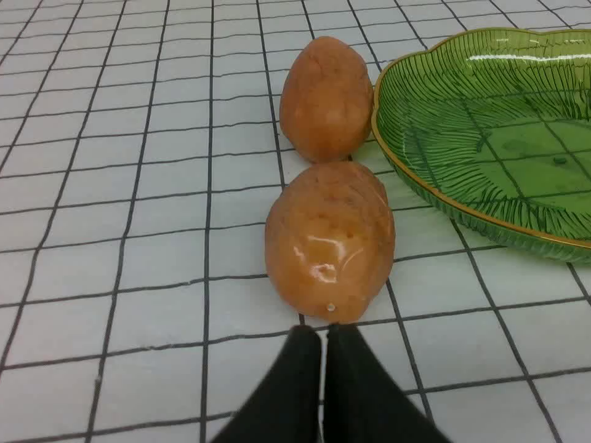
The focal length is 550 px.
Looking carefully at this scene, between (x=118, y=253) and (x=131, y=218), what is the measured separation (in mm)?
29

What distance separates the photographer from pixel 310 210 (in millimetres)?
259

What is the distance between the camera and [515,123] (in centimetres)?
40.4

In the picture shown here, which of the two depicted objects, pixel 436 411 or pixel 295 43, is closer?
pixel 436 411

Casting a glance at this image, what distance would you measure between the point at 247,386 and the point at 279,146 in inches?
7.55

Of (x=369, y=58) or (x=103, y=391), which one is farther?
(x=369, y=58)

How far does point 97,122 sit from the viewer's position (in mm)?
423

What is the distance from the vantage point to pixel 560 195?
341mm

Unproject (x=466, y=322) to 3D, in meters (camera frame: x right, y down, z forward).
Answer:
(0.085, 0.051, 0.274)

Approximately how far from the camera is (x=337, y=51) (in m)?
0.363

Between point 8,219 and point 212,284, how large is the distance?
0.141 meters

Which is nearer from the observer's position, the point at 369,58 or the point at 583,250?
the point at 583,250

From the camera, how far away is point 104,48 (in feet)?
1.697

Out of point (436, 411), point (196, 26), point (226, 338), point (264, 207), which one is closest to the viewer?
point (436, 411)

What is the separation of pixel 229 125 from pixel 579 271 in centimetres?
25.4

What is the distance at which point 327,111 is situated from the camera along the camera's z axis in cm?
34.1

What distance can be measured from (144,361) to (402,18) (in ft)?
1.423

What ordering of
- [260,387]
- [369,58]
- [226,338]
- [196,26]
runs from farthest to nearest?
[196,26] > [369,58] > [226,338] > [260,387]

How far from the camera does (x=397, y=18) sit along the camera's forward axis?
0.555 m

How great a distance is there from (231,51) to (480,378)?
14.61 inches

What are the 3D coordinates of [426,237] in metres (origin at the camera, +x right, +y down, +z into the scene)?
(0.076, 0.009, 0.319)

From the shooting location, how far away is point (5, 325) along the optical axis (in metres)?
0.284

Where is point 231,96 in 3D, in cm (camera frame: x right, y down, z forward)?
(-5.1, -10.0, 44.8)
